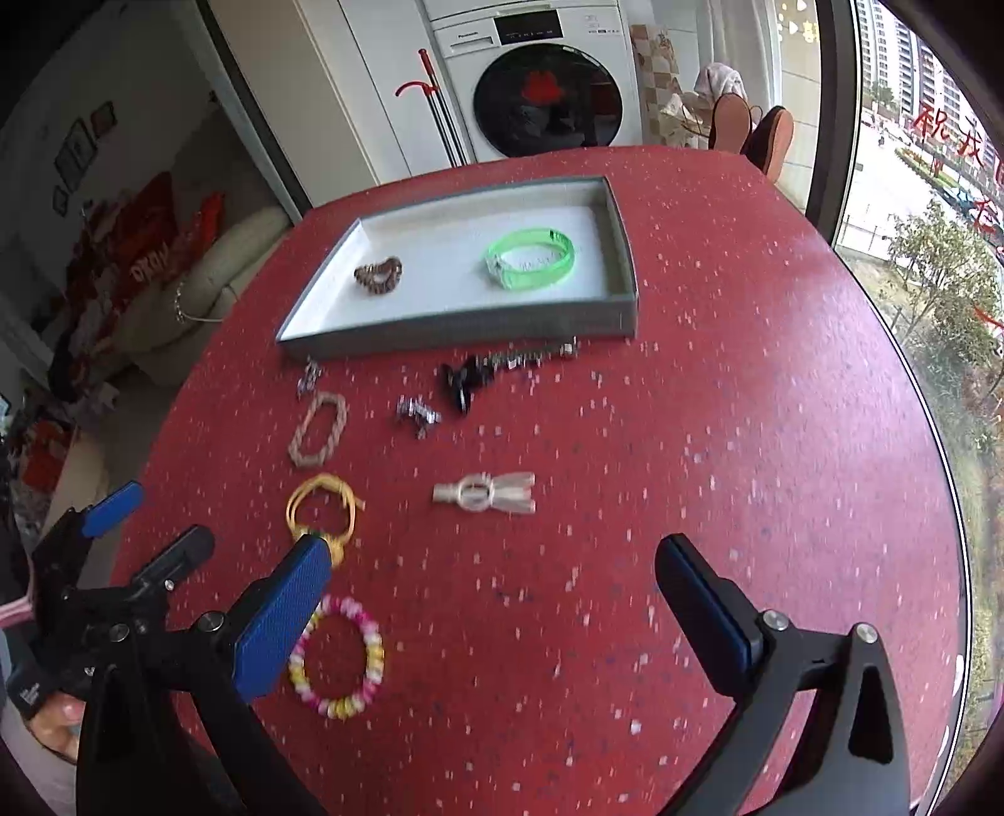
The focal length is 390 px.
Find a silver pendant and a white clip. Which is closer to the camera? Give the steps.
Silver pendant: at (309, 377), depth ≈ 29.9 cm
White clip: at (487, 493), depth ≈ 21.0 cm
Compare the depths: 21.0 < 29.9
Closer to the camera: white clip
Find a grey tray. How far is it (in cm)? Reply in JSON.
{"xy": [465, 330], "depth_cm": 26.1}
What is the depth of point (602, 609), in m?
0.164
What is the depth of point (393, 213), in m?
0.387
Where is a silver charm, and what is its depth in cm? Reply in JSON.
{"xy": [418, 412], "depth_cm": 24.1}
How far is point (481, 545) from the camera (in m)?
0.197
